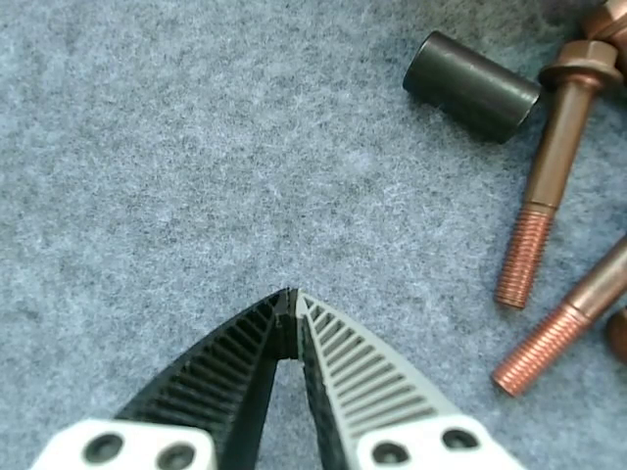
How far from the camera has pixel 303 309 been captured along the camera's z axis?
11.2cm

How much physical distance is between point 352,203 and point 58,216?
0.09 metres

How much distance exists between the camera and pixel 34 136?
0.459ft

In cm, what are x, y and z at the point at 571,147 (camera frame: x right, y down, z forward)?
(7.0, -2.2, 11.7)

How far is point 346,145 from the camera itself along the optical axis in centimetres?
13.2

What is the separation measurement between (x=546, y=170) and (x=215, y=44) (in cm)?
10.1

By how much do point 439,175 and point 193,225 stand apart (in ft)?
0.25

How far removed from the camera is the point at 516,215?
127mm

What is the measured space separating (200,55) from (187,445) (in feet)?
0.36

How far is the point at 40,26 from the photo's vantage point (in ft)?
0.46

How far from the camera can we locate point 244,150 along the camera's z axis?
0.14m

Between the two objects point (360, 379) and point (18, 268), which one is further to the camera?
point (18, 268)

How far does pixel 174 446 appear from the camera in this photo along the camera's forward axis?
0.07 metres

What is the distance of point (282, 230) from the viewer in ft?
0.44

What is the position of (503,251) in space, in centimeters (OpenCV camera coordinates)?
(5.7, 0.6, 12.9)

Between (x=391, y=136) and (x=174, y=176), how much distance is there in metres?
0.07

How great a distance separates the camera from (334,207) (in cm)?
13.3

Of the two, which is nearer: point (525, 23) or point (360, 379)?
point (360, 379)

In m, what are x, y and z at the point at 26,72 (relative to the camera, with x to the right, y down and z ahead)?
(-0.088, -0.049, 0.140)

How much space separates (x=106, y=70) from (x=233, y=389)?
0.11m
